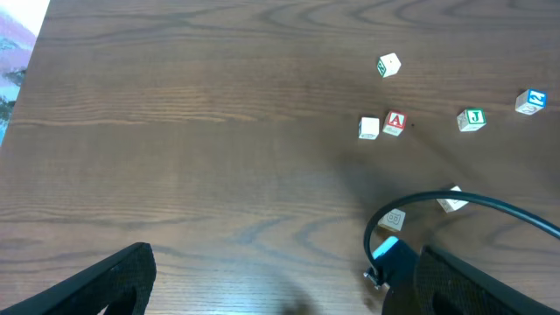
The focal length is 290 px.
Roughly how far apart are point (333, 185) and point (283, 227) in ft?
0.369

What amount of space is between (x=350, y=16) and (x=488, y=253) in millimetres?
518

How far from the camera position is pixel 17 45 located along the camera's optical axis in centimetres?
80.5

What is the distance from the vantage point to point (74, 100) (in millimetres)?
583

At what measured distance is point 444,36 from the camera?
580 millimetres

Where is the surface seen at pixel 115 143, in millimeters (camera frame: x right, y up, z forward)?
(-320, 27, 546)

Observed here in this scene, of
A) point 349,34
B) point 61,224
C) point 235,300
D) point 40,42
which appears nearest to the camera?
point 235,300

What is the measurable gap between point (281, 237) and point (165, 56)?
447 mm

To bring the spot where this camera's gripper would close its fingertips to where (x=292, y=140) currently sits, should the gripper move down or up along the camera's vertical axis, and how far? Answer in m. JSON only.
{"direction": "up", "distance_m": 0.066}

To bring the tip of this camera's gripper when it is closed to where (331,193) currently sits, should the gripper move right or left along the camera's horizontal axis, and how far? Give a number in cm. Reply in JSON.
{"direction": "right", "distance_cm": 8.6}

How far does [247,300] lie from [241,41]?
50.0 cm

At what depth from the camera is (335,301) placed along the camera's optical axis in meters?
0.440

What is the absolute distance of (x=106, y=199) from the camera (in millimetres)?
512

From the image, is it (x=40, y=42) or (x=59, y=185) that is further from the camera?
(x=40, y=42)

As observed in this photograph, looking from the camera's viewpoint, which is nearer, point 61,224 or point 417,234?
point 417,234

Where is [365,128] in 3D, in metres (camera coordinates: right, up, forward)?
(0.145, 0.051, 0.494)

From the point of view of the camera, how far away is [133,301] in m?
0.084

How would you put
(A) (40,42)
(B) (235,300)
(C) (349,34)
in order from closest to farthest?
(B) (235,300), (C) (349,34), (A) (40,42)

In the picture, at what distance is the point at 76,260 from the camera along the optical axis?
48.1cm

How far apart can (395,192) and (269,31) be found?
418 millimetres

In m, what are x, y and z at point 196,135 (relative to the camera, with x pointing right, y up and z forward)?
(-0.163, 0.043, 0.542)

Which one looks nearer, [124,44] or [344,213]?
[344,213]

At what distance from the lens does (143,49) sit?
2.013 feet

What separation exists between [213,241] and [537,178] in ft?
1.840

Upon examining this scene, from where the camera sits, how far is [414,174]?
0.495 metres

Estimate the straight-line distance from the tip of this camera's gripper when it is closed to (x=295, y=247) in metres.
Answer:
0.390

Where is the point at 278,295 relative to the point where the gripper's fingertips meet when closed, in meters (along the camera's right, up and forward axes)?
(-0.004, -0.183, 0.351)
